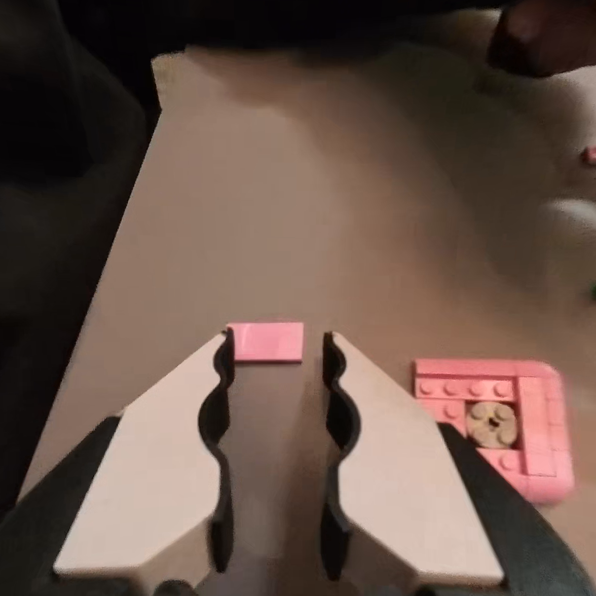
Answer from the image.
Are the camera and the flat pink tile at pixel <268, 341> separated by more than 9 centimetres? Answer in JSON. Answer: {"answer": true}
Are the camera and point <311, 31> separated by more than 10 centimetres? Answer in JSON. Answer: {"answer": true}
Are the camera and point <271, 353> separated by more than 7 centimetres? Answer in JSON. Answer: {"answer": true}
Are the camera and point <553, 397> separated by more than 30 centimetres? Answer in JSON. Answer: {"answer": false}
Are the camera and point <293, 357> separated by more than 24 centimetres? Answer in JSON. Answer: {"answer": false}
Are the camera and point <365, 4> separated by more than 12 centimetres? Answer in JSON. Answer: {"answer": true}
